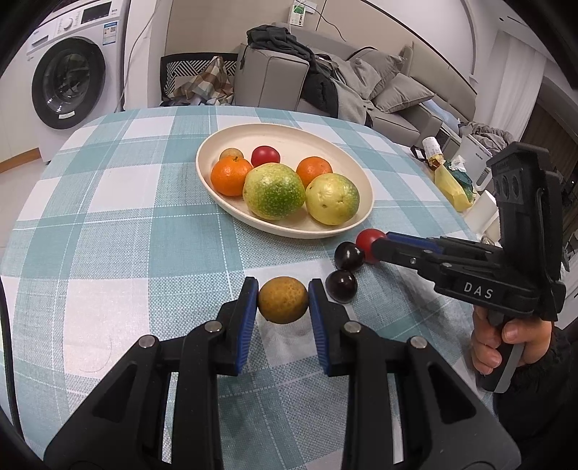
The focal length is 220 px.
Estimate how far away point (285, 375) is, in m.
0.139
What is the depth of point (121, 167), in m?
0.235
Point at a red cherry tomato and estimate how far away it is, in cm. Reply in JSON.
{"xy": [366, 239], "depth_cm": 21.2}
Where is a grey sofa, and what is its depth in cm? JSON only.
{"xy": [390, 94], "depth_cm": 127.9}
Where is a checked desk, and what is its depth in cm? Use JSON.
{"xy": [108, 231], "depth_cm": 17.3}
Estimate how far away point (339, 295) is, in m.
0.179
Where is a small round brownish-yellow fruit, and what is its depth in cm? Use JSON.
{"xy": [283, 299], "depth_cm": 10.3}
